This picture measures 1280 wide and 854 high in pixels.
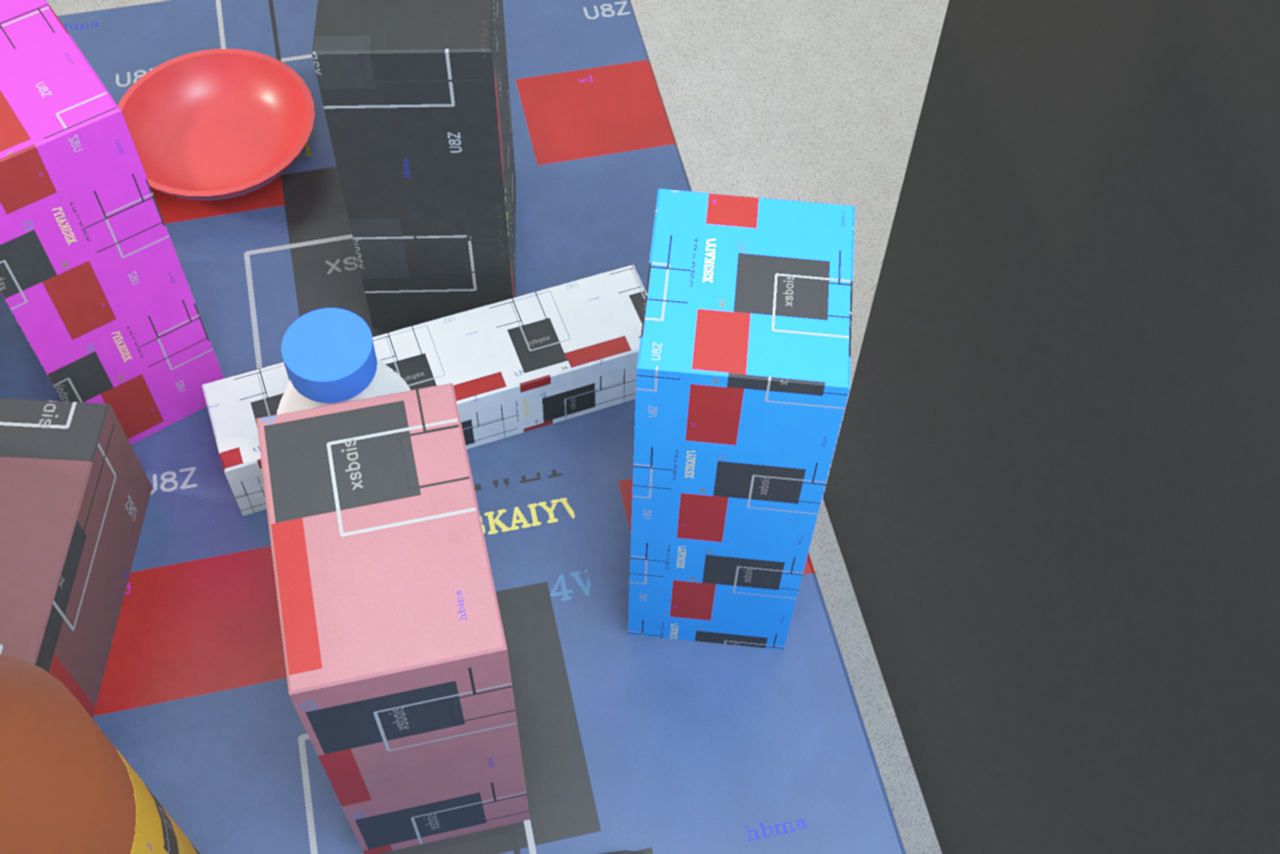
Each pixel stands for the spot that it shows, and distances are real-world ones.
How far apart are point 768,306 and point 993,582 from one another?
64.2 centimetres

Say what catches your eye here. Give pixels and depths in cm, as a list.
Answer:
- box (736, 411): 44.9 cm

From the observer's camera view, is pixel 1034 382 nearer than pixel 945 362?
Yes

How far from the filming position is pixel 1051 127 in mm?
819

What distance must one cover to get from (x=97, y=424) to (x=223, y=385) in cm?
5.9

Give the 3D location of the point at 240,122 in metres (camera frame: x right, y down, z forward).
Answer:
(-0.197, -0.150, 0.732)

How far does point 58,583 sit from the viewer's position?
531 mm

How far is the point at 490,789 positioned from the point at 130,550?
0.633ft

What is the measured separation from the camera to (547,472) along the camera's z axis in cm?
63.4

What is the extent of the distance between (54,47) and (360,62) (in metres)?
0.10

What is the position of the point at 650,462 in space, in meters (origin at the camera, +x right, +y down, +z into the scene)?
(0.003, 0.011, 0.479)

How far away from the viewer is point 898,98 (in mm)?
1756

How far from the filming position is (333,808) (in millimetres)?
555

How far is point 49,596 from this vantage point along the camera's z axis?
1.729ft

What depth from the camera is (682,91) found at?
1.75m

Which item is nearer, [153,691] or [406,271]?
[153,691]

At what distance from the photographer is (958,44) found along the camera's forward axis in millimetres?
926

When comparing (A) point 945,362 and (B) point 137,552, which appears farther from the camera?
(A) point 945,362
